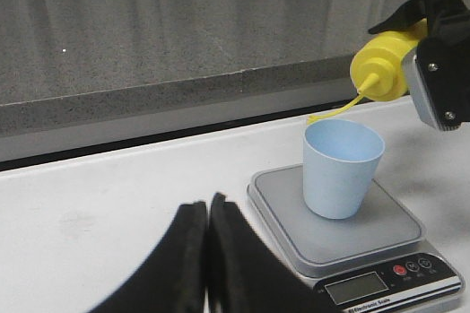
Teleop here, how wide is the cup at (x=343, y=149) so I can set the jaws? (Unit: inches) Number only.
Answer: 2.6
